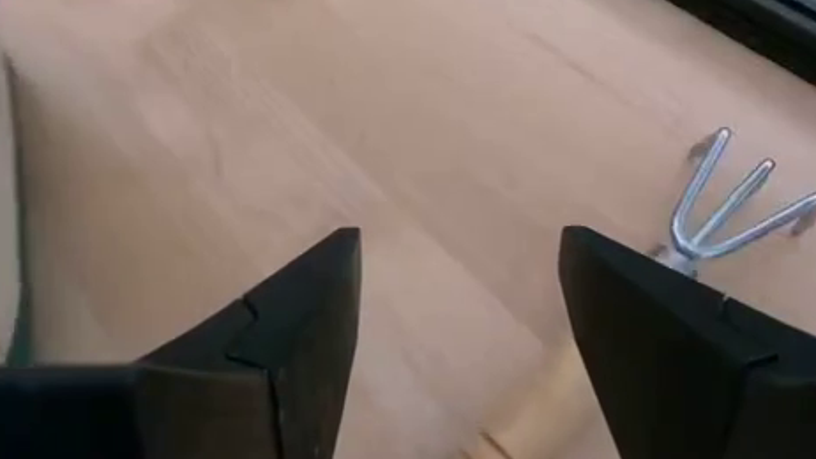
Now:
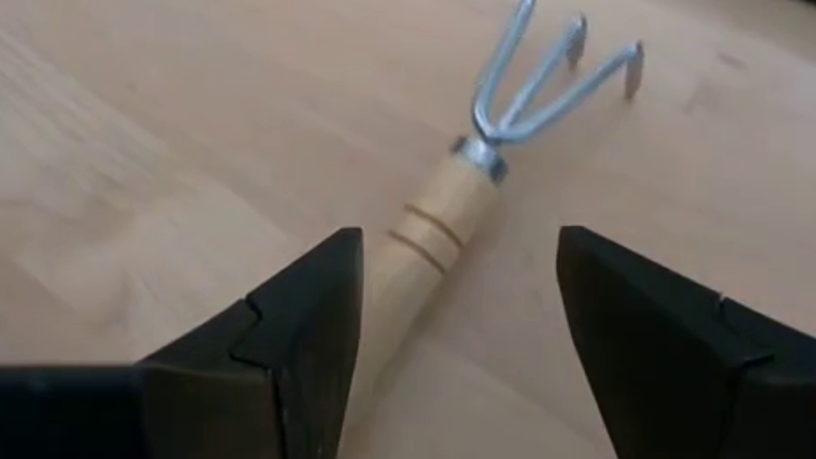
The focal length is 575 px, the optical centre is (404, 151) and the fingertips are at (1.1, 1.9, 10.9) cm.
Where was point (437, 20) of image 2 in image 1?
[627, 130]
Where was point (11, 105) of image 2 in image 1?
[261, 133]
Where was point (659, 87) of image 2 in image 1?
out of view
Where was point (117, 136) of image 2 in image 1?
[346, 179]
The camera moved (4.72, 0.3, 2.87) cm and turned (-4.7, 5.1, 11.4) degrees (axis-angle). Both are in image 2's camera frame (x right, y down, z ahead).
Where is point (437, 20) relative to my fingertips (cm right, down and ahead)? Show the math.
Match in image 1: (627, 130)
Lens distortion: small
With the camera's turn undone = (627, 130) rotated by (4.7, -5.1, -11.4) degrees = (559, 46)
Disparity in x = 559 - 437 = 122 px
Pixels from centre = 559 - 404 = 155 px
Depth = (focal length × move right - pixels from centre × move ahead) / disparity = (575 × 4.72 - 155 × 2.87) / 122 = (2714 - 444.85) / 122 = 2269.15 / 122 = 18.6 cm
Right of the camera = (x - centre x) × depth / focal length = (437 - 404) × 18.6 / 575 = 1.1 cm
Down from the camera = (y - centre y) × depth / focal length = (20 - 151) × 18.6 / 575 = -4.2 cm
From the fingertips = (right, down, depth) - fingertips = (1.1, -4.2, 18.6) - (1.1, 1.9, 10.9) = (0.0, -6.1, 7.7) cm
Is that point where the fingertips would close? no
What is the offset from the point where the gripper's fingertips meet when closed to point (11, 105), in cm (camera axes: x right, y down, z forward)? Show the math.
Match in image 1: (261, 133)
Lens distortion: small
With the camera's turn undone = (261, 133) rotated by (4.7, -5.1, -11.4) degrees = (199, 120)
Disparity in x = 199 - 11 = 188 px
Pixels from centre = 199 - 404 = -205 px
Depth = (focal length × move right - pixels from centre × move ahead) / disparity = (575 × 4.72 - (-205) × 2.87) / 188 = (2714 - (-588.35)) / 188 = 3302.35 / 188 = 17.6 cm
Right of the camera ≈ -12.2 cm
Down from the camera ≈ -1.4 cm
From the fingertips = (right, down, depth) - fingertips = (-12.2, -1.4, 17.6) - (1.1, 1.9, 10.9) = (-13.3, -3.3, 6.7) cm
Is that point where the fingertips would close? no
